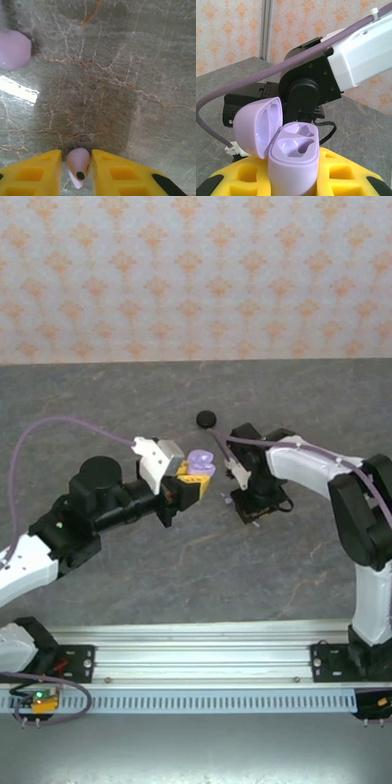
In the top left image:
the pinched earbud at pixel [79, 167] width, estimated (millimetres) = 11
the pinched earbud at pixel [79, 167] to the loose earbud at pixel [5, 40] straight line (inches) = 2.6
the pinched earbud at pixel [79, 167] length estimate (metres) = 0.023
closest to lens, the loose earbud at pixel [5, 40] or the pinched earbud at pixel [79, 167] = loose earbud
